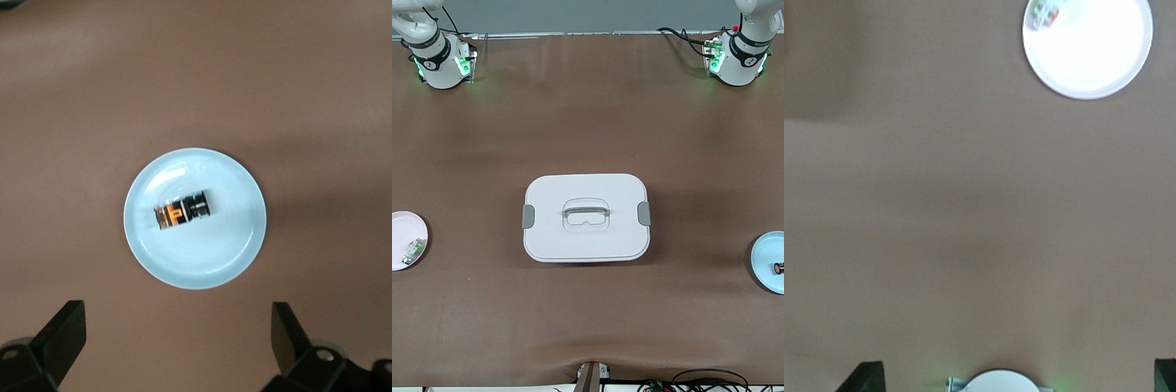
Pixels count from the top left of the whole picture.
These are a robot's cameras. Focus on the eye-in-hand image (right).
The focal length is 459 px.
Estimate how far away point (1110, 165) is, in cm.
70.7
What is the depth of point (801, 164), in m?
0.696
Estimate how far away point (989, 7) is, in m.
0.651
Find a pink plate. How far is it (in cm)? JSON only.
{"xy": [1089, 30], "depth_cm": 65.9}
